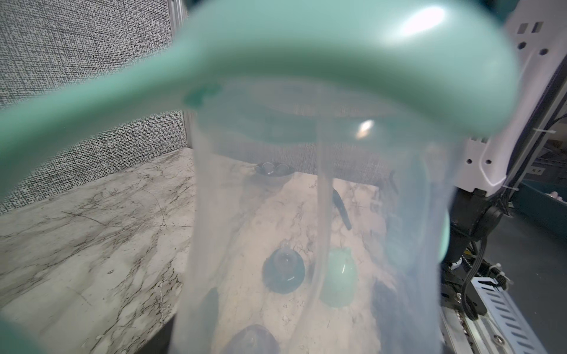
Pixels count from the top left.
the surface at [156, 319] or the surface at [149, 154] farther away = surface at [149, 154]
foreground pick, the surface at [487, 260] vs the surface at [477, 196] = surface at [477, 196]
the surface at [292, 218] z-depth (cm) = 38
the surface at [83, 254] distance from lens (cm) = 29
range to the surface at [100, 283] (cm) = 26
